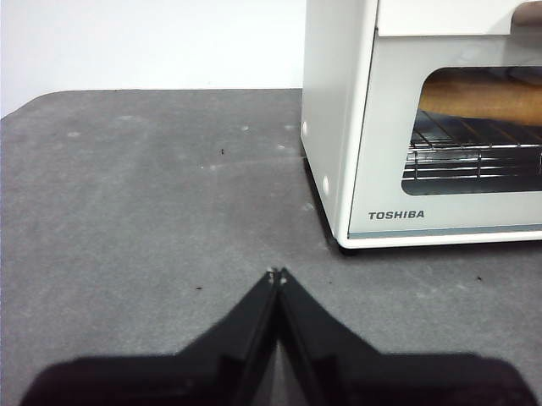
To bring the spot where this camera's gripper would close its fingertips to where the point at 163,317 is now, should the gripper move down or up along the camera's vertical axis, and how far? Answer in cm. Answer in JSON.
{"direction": "down", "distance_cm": 5.1}

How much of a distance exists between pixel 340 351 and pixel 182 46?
67.1cm

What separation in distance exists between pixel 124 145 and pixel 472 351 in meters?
0.435

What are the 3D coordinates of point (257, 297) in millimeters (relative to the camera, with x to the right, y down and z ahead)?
(-5, 26, 106)

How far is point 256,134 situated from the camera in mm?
527

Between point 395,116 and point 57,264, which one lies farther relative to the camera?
point 57,264

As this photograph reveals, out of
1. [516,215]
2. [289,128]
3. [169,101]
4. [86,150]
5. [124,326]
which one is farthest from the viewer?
[169,101]

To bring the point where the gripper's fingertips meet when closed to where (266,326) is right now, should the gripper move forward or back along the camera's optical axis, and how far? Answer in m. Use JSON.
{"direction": "back", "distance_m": 0.038}

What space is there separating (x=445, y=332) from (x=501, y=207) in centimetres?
10.0

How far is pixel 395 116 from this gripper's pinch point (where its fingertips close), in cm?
14.8

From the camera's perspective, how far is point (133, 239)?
0.332 metres

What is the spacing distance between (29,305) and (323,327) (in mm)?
260

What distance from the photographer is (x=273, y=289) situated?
0.111 metres

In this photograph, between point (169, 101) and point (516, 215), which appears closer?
point (516, 215)

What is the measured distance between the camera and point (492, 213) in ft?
0.918

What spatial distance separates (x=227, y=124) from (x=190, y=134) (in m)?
0.058

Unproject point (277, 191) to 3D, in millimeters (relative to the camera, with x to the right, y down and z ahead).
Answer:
(0, -12, 402)

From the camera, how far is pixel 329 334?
8.5 cm

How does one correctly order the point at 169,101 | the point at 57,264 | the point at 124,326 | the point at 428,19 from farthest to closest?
the point at 169,101, the point at 57,264, the point at 124,326, the point at 428,19

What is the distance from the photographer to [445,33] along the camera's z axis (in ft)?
0.680

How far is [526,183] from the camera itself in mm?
271

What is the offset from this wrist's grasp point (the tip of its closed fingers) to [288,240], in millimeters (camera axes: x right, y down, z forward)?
(9, 6, 200)

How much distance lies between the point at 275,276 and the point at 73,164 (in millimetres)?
406

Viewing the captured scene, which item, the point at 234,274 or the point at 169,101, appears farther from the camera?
the point at 169,101

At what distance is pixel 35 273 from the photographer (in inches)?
11.59

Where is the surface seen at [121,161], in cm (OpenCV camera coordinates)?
(-18.3, -4.9, 45.2)

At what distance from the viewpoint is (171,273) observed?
0.297 m
